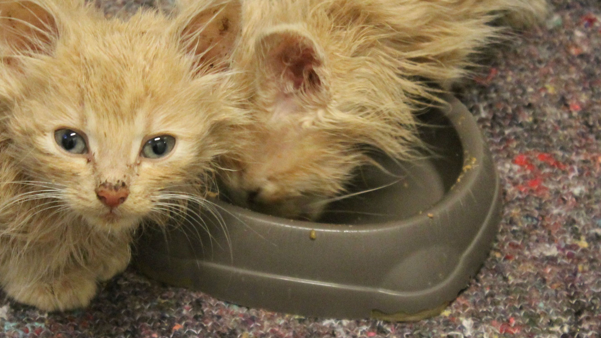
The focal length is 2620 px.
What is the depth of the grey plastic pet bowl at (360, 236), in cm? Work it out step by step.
Edges: (137, 269), (476, 121)
Physical size ≈ 12.7 cm
Size in pixels = √((476 − 137)² + (269 − 121)²) = 370 px
Distance from the camera = focal length × physical size / size in pixels = 2620 × 12.7 / 370 = 89.9 cm
